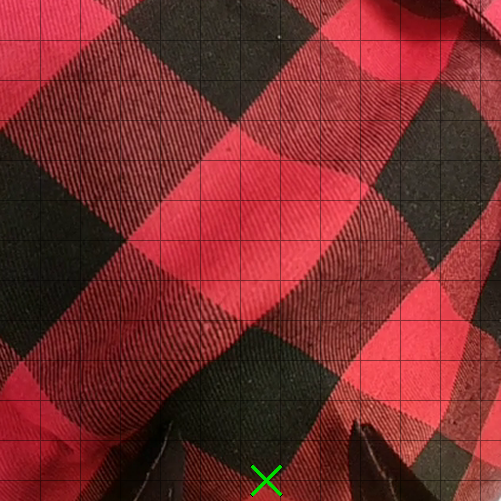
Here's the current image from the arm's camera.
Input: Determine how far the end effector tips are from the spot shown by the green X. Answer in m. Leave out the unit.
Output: 0.011
